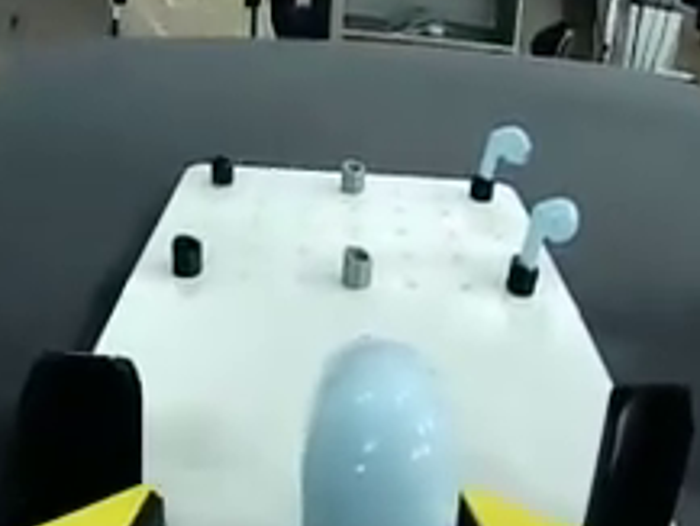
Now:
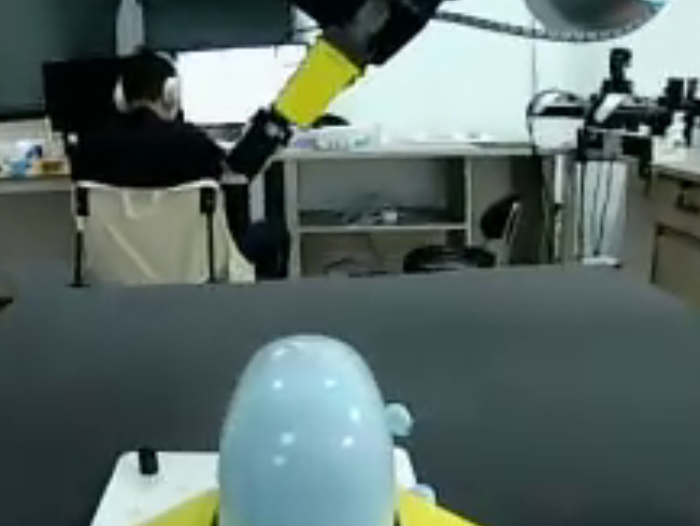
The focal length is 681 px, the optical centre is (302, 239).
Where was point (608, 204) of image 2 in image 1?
[659, 50]
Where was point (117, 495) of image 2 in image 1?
[183, 206]
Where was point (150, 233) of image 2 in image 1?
[189, 23]
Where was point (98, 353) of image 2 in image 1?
[153, 88]
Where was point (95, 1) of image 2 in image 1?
out of view
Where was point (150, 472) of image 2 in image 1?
[221, 185]
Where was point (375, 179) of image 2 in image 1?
out of view
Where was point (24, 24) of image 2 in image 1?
out of view
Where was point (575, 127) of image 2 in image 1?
out of view
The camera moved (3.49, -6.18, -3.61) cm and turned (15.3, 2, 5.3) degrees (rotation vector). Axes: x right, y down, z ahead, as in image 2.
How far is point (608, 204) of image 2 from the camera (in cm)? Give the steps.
Match in image 1: (659, 50)
Lens distortion: too large to triangulate
Depth ≈ 244.6 cm
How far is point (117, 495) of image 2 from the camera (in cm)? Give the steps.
Match in image 1: (183, 206)
Lens distortion: too large to triangulate
Depth ≈ 32.2 cm
